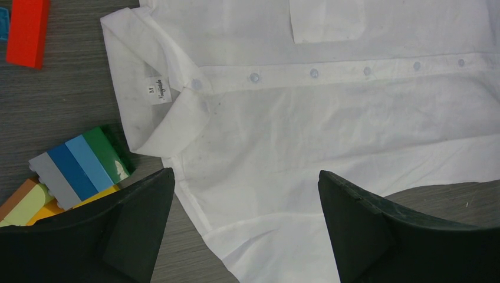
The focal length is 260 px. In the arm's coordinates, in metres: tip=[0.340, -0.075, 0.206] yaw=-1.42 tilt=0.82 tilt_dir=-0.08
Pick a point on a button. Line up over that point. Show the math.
Button: pixel (315, 73)
Where the gripper would land: (212, 145)
Error right in the image ~ 0.140 m
Error up in the image ~ 0.096 m
Image right, in the arm's axes = (cos(yaw), sin(yaw)) = (cos(-1.42), sin(-1.42)) = (0.150, -0.989)
Image up, in the arm's axes = (-sin(yaw), cos(yaw)) = (0.989, 0.150)
Move = error right * image right + error up * image up = 0.140 * (0.150, -0.989) + 0.096 * (0.989, 0.150) = (0.116, -0.124) m
Goal = tip + move = (0.340, -0.075) + (0.116, -0.124) = (0.456, -0.199) m
Distance to move = sqrt(0.116**2 + (-0.124)**2) = 0.170 m
Lined up already (within 0.02 m)? 0.170 >= 0.02, so no
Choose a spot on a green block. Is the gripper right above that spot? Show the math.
Green block: pixel (117, 164)
Where the gripper would land: (212, 145)
Error right in the image ~ -0.109 m
Error up in the image ~ -0.016 m
Image right, in the arm's axes = (cos(yaw), sin(yaw)) = (cos(-1.42), sin(-1.42)) = (0.150, -0.989)
Image up, in the arm's axes = (-sin(yaw), cos(yaw)) = (0.989, 0.150)
Move = error right * image right + error up * image up = -0.109 * (0.150, -0.989) + (-0.016) * (0.989, 0.150) = (-0.032, 0.105) m
Goal = tip + move = (0.340, -0.075) + (-0.032, 0.105) = (0.308, 0.030) m
Distance to move = sqrt((-0.032)**2 + 0.105**2) = 0.110 m
Lined up (within 0.02 m)? 0.110 >= 0.02, so no
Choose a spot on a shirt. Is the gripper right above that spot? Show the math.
Shirt: pixel (342, 86)
Where the gripper would land: (212, 145)
Error right in the image ~ 0.184 m
Error up in the image ~ 0.080 m
Image right, in the arm's axes = (cos(yaw), sin(yaw)) = (cos(-1.42), sin(-1.42)) = (0.150, -0.989)
Image up, in the arm's axes = (-sin(yaw), cos(yaw)) = (0.989, 0.150)
Move = error right * image right + error up * image up = 0.184 * (0.150, -0.989) + 0.080 * (0.989, 0.150) = (0.107, -0.170) m
Goal = tip + move = (0.340, -0.075) + (0.107, -0.170) = (0.447, -0.245) m
Distance to move = sqrt(0.107**2 + (-0.170)**2) = 0.201 m
Lined up (within 0.02 m)? 0.201 >= 0.02, so no
